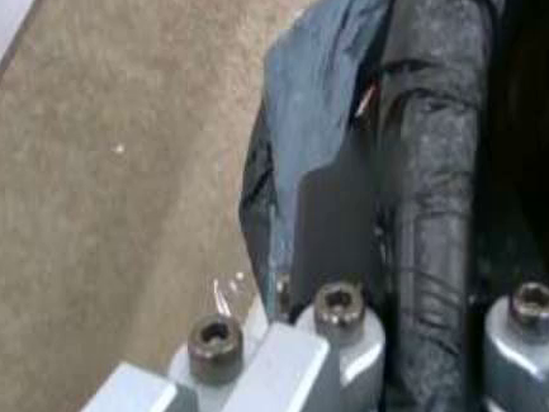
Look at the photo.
more distant of the surface at (138,347) / the surface at (65,36): The surface at (65,36).
depth to the surface at (331,304): 0.10 m.
the surface at (60,320) camera depth: 0.42 m.
Distance (the surface at (60,320), the surface at (65,36)): 0.17 m.
the surface at (204,175) z-depth: 0.46 m.
the surface at (56,36) depth (from camera): 0.48 m.
